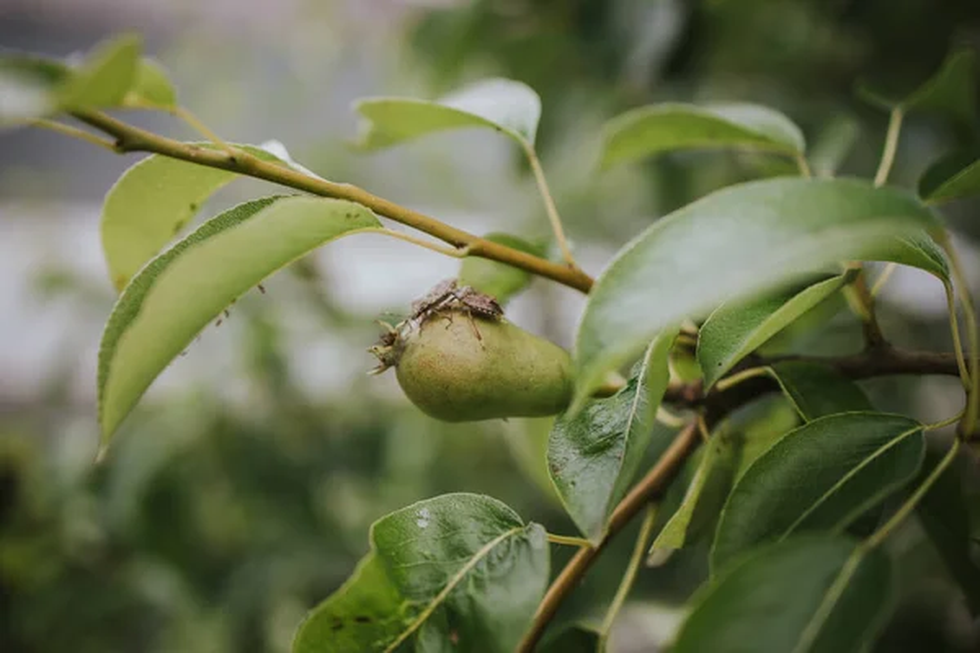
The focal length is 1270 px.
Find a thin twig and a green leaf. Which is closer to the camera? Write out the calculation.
Thin twig: pixel (332, 190), depth: about 22.3 cm
Green leaf: pixel (743, 257), depth: about 17.9 cm
Compare the depths: 17.9 < 22.3
Answer: green leaf
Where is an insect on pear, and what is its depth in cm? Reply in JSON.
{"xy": [458, 302], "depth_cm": 23.4}
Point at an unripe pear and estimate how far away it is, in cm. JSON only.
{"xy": [481, 369], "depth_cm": 22.8}
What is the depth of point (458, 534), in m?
0.220
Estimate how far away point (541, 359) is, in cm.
23.7
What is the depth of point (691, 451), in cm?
25.3
